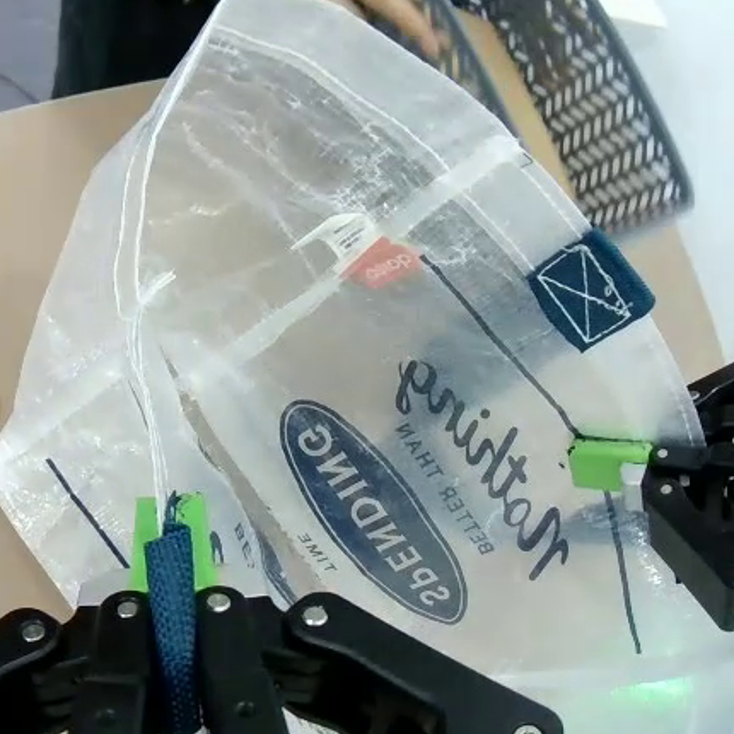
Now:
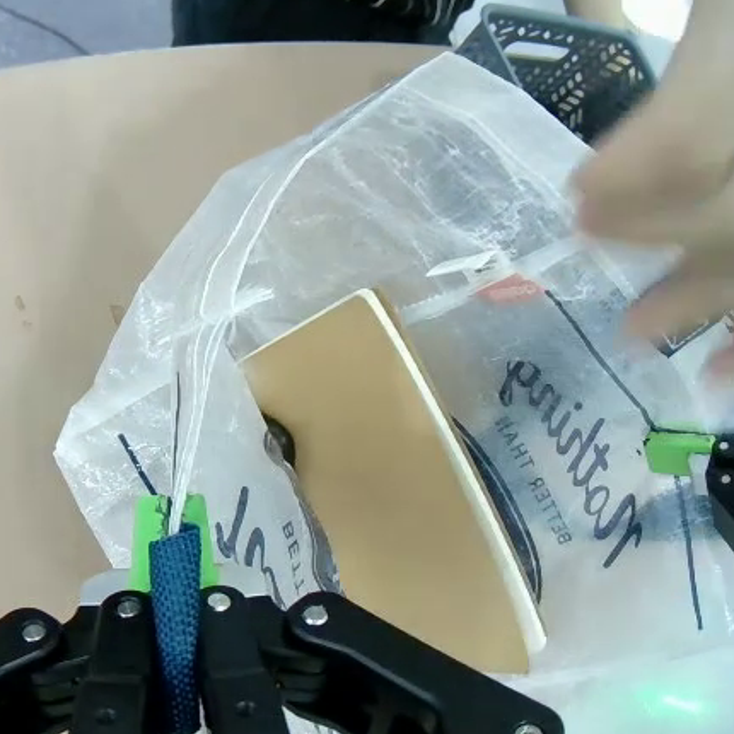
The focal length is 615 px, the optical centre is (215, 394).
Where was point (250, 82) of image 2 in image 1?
[117, 132]
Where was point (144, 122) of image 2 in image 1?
[6, 192]
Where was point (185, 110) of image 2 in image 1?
[49, 173]
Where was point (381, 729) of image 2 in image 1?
on the gripper
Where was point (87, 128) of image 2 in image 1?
out of view
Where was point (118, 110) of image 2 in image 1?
out of view
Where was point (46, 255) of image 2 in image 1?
out of view
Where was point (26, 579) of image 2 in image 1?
out of view
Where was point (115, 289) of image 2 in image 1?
out of view
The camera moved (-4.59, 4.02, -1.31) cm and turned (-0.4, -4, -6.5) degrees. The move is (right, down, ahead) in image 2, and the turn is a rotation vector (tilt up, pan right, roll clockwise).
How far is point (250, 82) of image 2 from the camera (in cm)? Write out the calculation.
Match in image 1: (117, 132)
Lens distortion: too large to triangulate
Depth by eye ≈ 42.7 cm
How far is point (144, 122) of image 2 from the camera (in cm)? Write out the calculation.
Match in image 1: (6, 192)
Lens distortion: too large to triangulate
Depth by eye ≈ 39.9 cm
